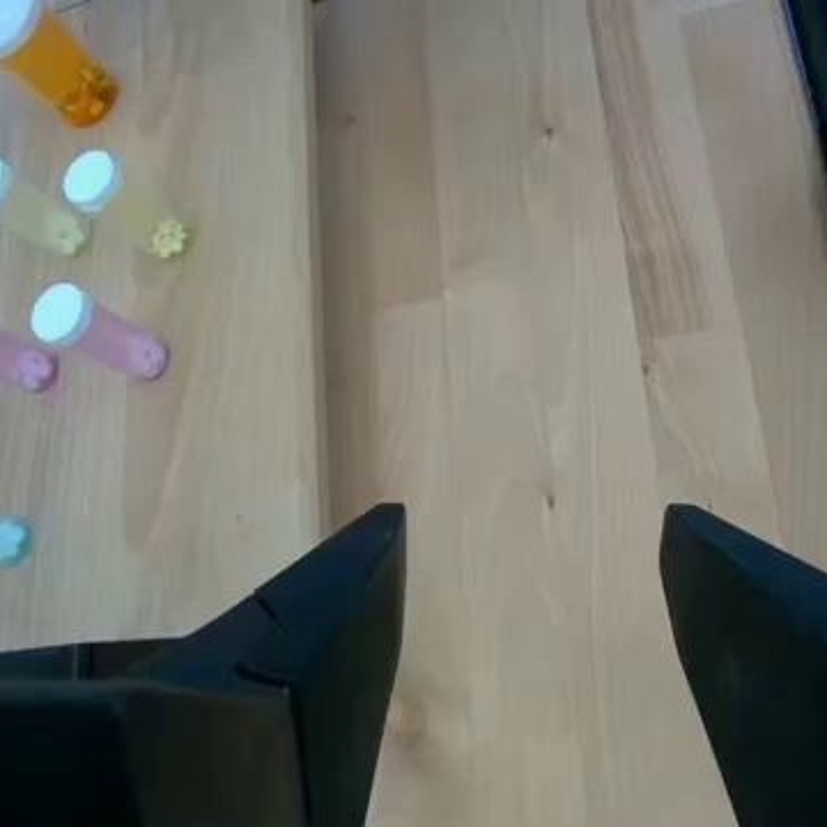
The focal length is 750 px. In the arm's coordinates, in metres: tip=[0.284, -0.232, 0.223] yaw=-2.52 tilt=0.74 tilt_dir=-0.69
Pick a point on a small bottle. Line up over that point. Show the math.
Small bottle: pixel (72, 322)
Where the gripper would land: (611, 647)
Offset right in the picture ≈ -0.210 m
Offset up in the picture ≈ 0.128 m
Picture right, in the arm's axes = (cos(yaw), sin(yaw)) = (cos(-2.52), sin(-2.52)) = (-0.813, -0.582)
Picture up, in the arm's axes = (-sin(yaw), cos(yaw)) = (0.582, -0.813)
Move = offset right × picture right + offset up × picture up = -0.210 × (-0.813, -0.582) + 0.128 × (0.582, -0.813) = (0.245, 0.018) m
New position = tip + move = (0.284, -0.232) + (0.245, 0.018) = (0.529, -0.214) m
Length of the move = √(0.245² + 0.018²) = 0.246 m
Lined up to begin with (within 0.02 m)? 0.246 ≥ 0.02, so no
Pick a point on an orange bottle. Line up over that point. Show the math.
Orange bottle: pixel (14, 35)
Where the gripper would land: (611, 647)
Offset right in the picture ≈ -0.266 m
Offset up in the picture ≈ 0.289 m
Picture right, in the arm's axes = (cos(yaw), sin(yaw)) = (cos(-2.52), sin(-2.52)) = (-0.813, -0.582)
Picture up, in the arm's axes = (-sin(yaw), cos(yaw)) = (0.582, -0.813)
Move = offset right × picture right + offset up × picture up = -0.266 × (-0.813, -0.582) + 0.289 × (0.582, -0.813) = (0.384, -0.080) m
New position = tip + move = (0.284, -0.232) + (0.384, -0.080) = (0.668, -0.312) m
Length of the move = √(0.384² + (-0.080)²) = 0.392 m
Lined up to begin with (within 0.02 m)? 0.392 ≥ 0.02, so no
